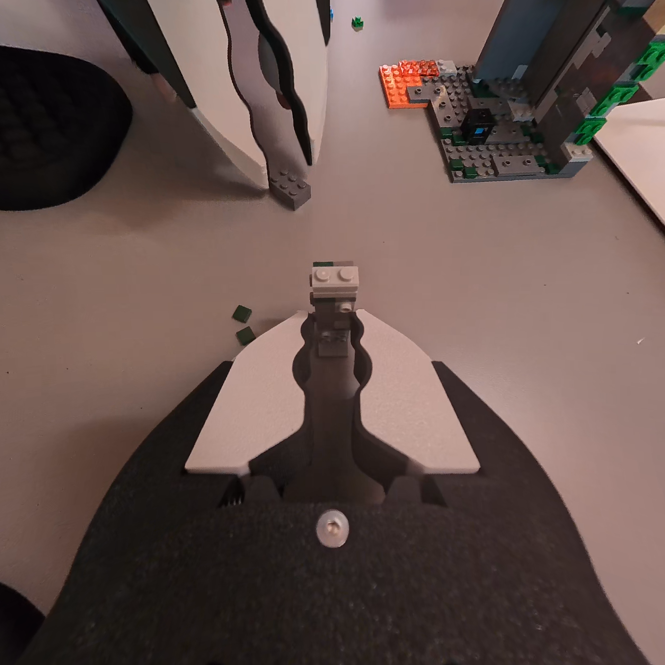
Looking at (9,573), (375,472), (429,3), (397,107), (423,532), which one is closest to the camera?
(423,532)

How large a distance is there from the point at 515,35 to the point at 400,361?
275 millimetres

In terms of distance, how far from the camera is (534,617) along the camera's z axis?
0.132ft

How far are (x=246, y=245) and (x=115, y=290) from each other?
0.079 metres

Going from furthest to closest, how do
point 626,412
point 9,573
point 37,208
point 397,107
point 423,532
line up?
point 397,107, point 37,208, point 626,412, point 9,573, point 423,532

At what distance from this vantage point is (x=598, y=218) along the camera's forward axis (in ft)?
0.656

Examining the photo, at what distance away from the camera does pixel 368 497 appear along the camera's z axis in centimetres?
13.4

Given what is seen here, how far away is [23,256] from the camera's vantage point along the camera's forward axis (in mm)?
165

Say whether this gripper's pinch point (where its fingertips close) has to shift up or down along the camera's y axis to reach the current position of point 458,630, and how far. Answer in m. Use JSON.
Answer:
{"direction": "down", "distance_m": 0.050}

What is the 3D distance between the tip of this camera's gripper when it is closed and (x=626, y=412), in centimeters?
17.1

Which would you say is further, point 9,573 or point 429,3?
point 429,3

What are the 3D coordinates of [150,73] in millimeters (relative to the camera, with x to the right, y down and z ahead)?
(-116, -165, 178)

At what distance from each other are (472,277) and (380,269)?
0.059 metres

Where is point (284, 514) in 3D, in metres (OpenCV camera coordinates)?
(-0.009, 0.033, 0.051)

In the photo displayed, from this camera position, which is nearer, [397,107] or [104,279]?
[104,279]

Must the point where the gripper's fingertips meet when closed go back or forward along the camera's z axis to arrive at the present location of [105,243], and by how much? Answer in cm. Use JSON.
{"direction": "forward", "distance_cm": 2.7}

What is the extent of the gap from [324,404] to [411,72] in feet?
0.914

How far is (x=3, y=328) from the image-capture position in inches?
5.92

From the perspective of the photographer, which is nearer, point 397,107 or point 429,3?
point 397,107

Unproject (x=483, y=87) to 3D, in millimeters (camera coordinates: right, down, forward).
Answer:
(125, -203, 231)

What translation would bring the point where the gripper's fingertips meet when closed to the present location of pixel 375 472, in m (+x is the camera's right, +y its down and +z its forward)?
(0.011, 0.046, -0.071)

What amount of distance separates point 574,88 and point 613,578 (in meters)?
0.287

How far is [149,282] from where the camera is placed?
0.164 metres

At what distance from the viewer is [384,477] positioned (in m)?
0.072

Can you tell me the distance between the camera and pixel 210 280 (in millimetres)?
167

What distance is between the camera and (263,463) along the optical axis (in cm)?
6.5

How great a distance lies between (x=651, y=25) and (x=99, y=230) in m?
0.330
